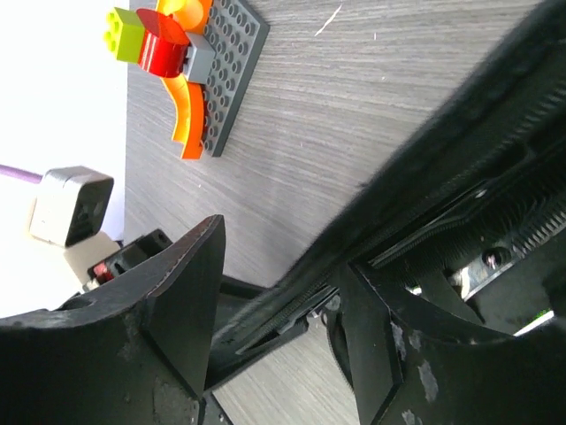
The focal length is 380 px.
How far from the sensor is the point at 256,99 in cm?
30.8

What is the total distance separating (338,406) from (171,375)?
205 mm

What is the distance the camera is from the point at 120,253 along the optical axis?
0.23 m

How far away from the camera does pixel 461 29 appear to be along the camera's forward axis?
17.4 centimetres

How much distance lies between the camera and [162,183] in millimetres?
489

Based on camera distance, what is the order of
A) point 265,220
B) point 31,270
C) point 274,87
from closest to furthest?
point 274,87, point 265,220, point 31,270

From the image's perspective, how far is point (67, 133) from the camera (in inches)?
24.21

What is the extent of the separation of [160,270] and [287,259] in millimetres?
193

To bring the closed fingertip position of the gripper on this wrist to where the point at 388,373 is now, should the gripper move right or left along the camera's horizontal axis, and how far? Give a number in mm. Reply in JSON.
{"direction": "right", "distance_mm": 25}

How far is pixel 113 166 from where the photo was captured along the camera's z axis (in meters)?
0.68

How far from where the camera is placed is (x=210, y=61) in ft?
1.10

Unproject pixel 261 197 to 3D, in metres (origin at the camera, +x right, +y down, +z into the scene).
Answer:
(-0.018, -0.012, 0.315)

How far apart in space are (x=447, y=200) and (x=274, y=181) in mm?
160

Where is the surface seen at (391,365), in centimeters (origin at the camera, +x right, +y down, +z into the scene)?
(2.2, 3.1, 7.6)

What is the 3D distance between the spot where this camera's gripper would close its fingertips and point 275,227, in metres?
0.15

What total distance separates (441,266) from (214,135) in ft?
0.77

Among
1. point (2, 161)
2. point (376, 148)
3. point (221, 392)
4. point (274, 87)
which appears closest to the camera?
point (376, 148)

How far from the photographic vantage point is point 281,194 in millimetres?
292

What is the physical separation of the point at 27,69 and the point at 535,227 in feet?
2.15

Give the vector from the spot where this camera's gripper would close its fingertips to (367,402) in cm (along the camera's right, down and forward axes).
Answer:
(2.4, 3.1, -5.3)

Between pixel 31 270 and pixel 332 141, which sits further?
pixel 31 270

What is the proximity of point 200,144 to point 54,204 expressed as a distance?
0.539 feet

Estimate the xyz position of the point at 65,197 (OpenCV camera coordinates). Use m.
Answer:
(-0.127, -0.009, 0.221)

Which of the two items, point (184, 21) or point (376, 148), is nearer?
point (376, 148)

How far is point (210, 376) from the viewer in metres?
0.23

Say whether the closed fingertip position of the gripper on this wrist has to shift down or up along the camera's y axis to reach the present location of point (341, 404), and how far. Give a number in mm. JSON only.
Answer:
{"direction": "down", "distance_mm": 112}

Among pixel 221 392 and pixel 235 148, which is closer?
pixel 235 148
